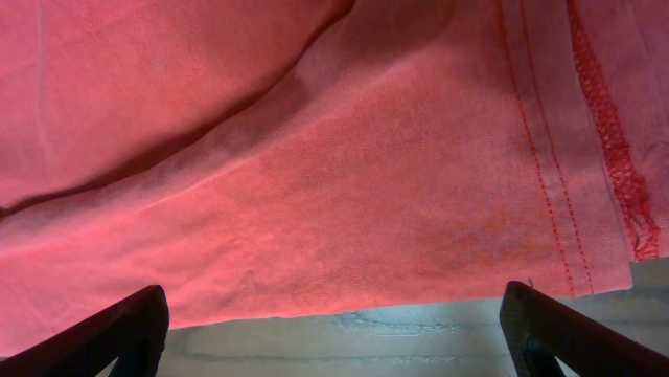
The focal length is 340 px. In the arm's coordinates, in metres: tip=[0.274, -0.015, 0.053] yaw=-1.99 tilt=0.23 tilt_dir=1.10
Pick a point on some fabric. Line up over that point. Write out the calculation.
Fabric: at (294, 157)
Where the gripper would land: (365, 207)
Error right in the image ~ -0.032 m
Error up in the image ~ 0.021 m
Image right, in the arm's axes = (cos(yaw), sin(yaw)) = (cos(-1.99), sin(-1.99)) = (-0.407, -0.913)
Image up, in the arm's axes = (-sin(yaw), cos(yaw)) = (0.913, -0.407)
Move = error right * image right + error up * image up = -0.032 * (-0.407, -0.913) + 0.021 * (0.913, -0.407) = (0.032, 0.021) m
New position = tip + move = (0.274, -0.015) + (0.032, 0.021) = (0.306, 0.006) m
Length of the move = sqrt(0.032**2 + 0.021**2) = 0.038 m
Lined up already (within 0.02 m)? 0.038 >= 0.02, so no
